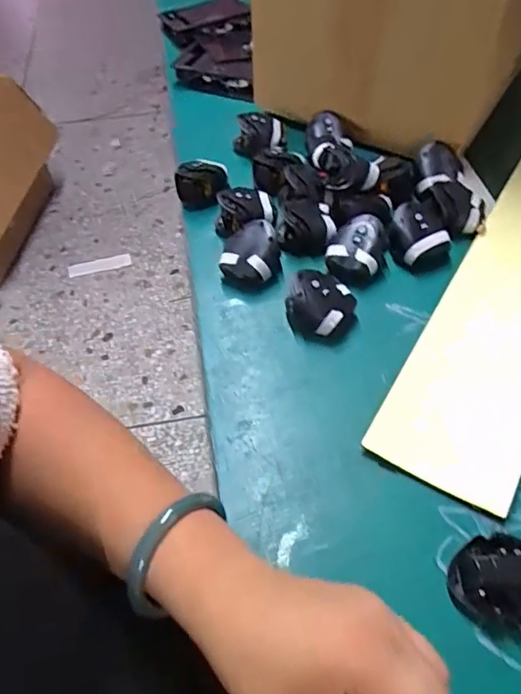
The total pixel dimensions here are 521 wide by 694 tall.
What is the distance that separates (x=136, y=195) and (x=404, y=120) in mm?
1364

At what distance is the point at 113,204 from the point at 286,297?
58.57 inches

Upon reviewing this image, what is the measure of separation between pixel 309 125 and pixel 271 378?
331 millimetres

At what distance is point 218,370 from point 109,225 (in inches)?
56.69

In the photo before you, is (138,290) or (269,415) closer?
(269,415)

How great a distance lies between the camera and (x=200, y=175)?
564mm

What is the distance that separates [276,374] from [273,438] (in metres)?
0.06

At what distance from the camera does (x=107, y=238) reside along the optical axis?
1.69 m

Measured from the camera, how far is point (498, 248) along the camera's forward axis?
540mm

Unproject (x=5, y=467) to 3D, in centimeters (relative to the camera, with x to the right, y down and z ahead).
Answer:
(-14.9, 7.1, 29.2)

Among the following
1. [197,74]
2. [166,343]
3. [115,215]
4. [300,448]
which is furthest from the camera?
[115,215]

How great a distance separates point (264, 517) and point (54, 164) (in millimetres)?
1769

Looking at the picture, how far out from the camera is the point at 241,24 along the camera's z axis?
2.507ft

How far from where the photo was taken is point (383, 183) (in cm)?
52.1

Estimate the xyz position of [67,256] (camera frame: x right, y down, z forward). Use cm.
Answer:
(-62.1, -29.0, 163.9)

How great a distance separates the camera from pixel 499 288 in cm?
55.9

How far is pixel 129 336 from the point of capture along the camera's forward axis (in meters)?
1.42

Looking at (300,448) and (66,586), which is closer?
(66,586)

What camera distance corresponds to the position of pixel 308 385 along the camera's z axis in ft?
1.38

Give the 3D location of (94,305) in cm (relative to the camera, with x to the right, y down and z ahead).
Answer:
(-48.2, -11.9, 147.1)

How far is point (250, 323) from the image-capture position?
46.8cm

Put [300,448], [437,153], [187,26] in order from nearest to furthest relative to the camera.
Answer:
[300,448]
[437,153]
[187,26]

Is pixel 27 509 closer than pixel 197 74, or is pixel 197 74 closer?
pixel 27 509
